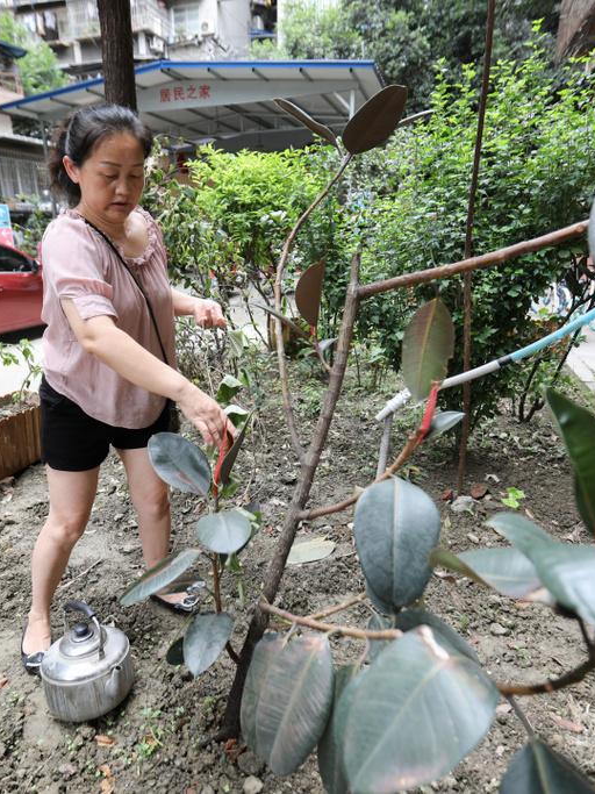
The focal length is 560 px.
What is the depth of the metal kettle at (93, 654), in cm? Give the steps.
Endpoints: (77, 600), (77, 723)
Physical size ≈ 31.4 cm
Size in the image = 723 − 600 = 123 px
Depth = focal length × physical size ÷ size in the image = 560 × 31.4 ÷ 123 = 143.0 cm
